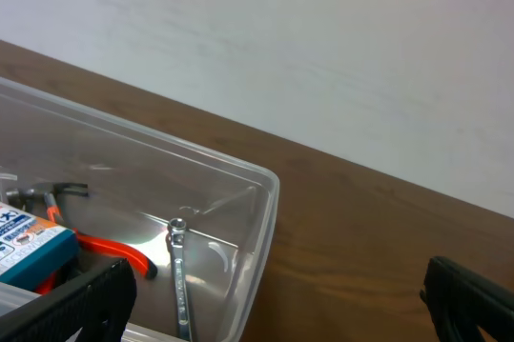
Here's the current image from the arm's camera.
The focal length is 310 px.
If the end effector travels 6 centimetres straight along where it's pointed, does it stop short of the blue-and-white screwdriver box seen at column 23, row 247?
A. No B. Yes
B
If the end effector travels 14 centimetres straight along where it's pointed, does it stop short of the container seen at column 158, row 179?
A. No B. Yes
B
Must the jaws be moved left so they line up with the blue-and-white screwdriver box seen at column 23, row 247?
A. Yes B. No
A
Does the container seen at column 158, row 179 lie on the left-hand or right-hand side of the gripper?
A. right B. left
B
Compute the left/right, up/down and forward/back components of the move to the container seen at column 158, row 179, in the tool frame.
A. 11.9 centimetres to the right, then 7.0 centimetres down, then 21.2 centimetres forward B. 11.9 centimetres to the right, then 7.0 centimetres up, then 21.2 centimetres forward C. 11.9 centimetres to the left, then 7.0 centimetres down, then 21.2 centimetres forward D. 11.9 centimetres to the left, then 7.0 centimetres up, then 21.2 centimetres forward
C
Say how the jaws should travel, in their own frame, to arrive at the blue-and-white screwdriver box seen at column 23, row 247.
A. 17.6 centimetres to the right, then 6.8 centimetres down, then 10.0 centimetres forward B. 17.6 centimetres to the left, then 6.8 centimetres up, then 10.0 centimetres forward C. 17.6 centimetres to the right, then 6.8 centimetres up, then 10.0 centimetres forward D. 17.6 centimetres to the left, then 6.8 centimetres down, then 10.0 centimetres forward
D
